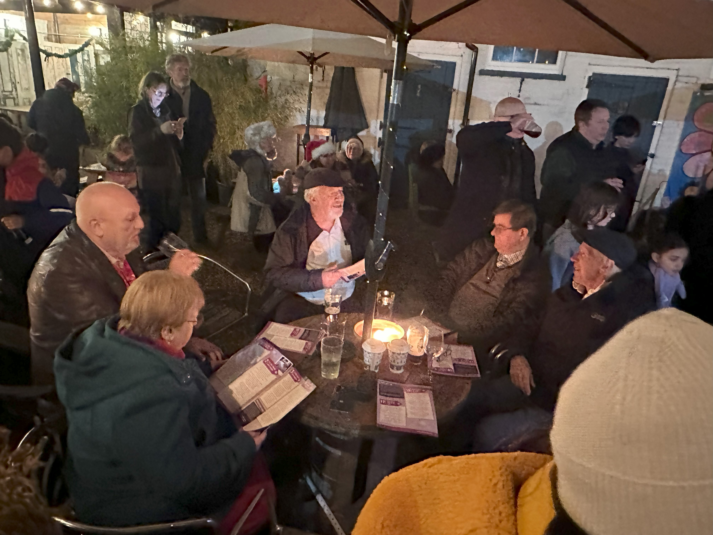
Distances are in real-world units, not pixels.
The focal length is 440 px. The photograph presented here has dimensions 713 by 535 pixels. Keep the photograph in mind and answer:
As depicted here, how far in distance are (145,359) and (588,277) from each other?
1842 mm

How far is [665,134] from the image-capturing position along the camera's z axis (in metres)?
4.42

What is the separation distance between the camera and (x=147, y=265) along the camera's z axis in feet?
8.27

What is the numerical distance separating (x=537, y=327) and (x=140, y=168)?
3567 mm

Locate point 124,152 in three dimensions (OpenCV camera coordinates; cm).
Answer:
(-206, -102, 394)

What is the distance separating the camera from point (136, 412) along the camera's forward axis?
1.26 m

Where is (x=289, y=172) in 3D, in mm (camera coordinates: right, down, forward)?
(-769, -1096, 5137)

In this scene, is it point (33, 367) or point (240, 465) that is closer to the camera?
point (240, 465)

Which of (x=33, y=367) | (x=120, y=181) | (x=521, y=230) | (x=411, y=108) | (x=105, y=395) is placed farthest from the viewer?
(x=411, y=108)

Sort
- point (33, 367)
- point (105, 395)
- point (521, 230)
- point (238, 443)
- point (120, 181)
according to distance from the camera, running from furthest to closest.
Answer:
point (120, 181) > point (521, 230) > point (33, 367) > point (238, 443) > point (105, 395)

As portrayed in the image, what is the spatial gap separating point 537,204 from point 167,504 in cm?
325

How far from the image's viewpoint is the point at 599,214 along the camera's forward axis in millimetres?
2852

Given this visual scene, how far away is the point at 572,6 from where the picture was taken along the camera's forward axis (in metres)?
1.71

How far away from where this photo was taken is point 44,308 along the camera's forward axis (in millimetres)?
1812

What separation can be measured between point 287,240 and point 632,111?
4163mm

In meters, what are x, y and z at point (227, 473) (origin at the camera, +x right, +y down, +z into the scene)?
(-0.42, 0.68, 1.46)

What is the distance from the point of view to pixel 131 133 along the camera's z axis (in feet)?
12.9

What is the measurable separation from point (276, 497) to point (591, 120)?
3.32 m

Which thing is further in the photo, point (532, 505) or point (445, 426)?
point (445, 426)

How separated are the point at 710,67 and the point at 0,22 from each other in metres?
5.82

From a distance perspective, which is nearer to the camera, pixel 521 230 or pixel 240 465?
pixel 240 465

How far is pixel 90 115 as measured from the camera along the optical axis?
4.25m

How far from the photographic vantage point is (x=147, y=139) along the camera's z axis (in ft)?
13.0
